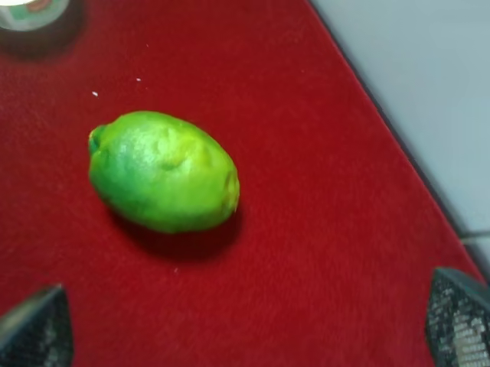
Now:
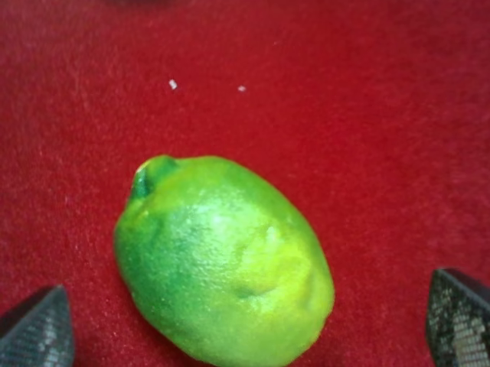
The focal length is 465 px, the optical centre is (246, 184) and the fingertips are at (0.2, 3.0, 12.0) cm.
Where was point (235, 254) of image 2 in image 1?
[153, 147]
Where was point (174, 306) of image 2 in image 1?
[132, 189]
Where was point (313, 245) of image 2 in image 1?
[203, 134]
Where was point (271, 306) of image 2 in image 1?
[186, 169]
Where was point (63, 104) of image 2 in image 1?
[34, 132]
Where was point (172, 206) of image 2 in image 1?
[111, 140]
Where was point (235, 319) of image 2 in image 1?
[168, 182]
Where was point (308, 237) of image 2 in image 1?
[197, 131]
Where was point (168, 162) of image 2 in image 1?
[103, 126]
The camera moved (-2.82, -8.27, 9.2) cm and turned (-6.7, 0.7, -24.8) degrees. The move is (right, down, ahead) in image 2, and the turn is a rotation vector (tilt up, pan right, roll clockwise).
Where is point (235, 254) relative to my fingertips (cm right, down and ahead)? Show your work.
Match in image 1: (153, 147)
Lens distortion: small
Without the rotation = (153, 147) rotated by (6.7, -0.7, 24.8) degrees = (182, 55)
Shift in y = 55 − 254 = -199 px
Pixels from centre = 55 − 184 = -129 px
Depth = (focal length × move down − pixels from centre × move ahead) / shift = (465 × (-8.27) − (-129) × 9.2) / (-199) = (-3845.55 − (-1186.8)) / (-199) = -2658.75 / (-199) = 13.4 cm
Right of the camera = (x − centre x) × depth / focal length = (235 − 246) × 13.4 / 465 = -0.3 cm
Down from the camera = (y − centre y) × depth / focal length = (254 − 184) × 13.4 / 465 = 2.0 cm
Offset = (right, down, depth) − fingertips = (-0.3, 2.0, 13.4) − (0.2, 3.0, 12.0) = (-0.5, -1.0, 1.4) cm
Between the fingers? no
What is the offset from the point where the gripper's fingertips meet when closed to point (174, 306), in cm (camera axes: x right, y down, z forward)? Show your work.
Match in image 1: (132, 189)
Lens distortion: small
Without the rotation = (132, 189) rotated by (6.7, -0.7, 24.8) degrees = (145, 86)
Shift in y = 86 − 306 = -220 px
Pixels from centre = 86 − 184 = -98 px
Depth = (focal length × move down − pixels from centre × move ahead) / shift = (465 × (-8.27) − (-98) × 9.2) / (-220) = (-3845.55 − (-901.6)) / (-220) = -2943.95 / (-220) = 13.4 cm
Right of the camera = (x − centre x) × depth / focal length = (174 − 246) × 13.4 / 465 = -2.1 cm
Down from the camera = (y − centre y) × depth / focal length = (306 − 184) × 13.4 / 465 = 3.5 cm
Offset = (right, down, depth) − fingertips = (-2.1, 3.5, 13.4) − (0.2, 3.0, 12.0) = (-2.3, 0.5, 1.4) cm
Between the fingers? maybe
